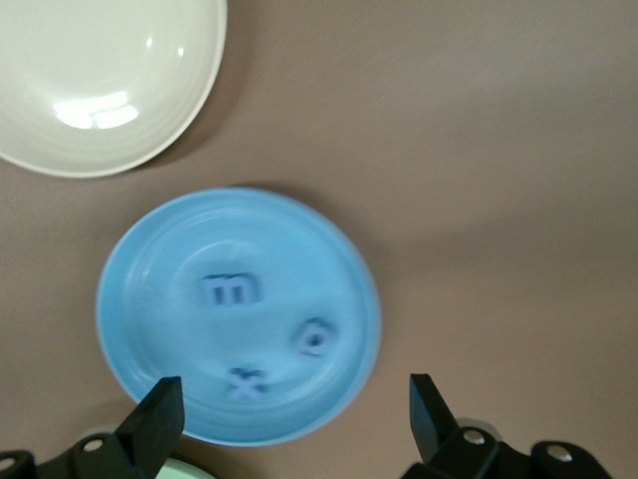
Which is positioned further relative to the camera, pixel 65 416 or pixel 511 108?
pixel 65 416

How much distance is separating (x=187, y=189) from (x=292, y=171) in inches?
3.02

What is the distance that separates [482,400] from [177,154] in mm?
309

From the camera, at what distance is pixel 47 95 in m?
0.256

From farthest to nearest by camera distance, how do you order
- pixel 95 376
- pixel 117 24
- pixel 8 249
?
1. pixel 95 376
2. pixel 8 249
3. pixel 117 24

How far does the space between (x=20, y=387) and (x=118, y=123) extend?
9.47 inches

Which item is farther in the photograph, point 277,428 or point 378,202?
point 277,428

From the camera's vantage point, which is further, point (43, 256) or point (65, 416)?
point (65, 416)

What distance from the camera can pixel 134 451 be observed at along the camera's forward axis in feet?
0.367

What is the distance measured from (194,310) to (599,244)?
0.308 m

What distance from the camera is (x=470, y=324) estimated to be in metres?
0.302

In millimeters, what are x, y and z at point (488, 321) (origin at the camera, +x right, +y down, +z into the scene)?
(131, 63, 301)

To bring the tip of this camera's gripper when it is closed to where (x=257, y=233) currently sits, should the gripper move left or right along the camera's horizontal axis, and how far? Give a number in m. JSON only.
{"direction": "left", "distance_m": 0.035}

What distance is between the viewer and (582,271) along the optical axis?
0.290 meters

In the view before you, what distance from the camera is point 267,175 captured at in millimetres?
275

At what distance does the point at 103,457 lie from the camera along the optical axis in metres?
0.098

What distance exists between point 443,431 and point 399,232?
184 millimetres

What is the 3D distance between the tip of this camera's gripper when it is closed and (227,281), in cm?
13.9

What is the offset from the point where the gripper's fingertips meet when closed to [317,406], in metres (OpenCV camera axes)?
(0.008, 0.068, 0.133)

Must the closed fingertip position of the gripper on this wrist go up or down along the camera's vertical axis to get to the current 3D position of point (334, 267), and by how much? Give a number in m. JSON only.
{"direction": "up", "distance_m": 0.041}

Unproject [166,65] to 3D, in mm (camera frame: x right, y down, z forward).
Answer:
(-99, -113, 245)

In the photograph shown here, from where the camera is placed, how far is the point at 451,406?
320 millimetres

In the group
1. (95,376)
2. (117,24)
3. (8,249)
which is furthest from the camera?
(95,376)

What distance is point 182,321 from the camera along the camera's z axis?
0.973 feet

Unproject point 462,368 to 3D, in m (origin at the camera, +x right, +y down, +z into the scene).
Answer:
(0.114, 0.103, 0.311)

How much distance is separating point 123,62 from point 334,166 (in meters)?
0.155

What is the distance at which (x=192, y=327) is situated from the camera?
0.977 feet
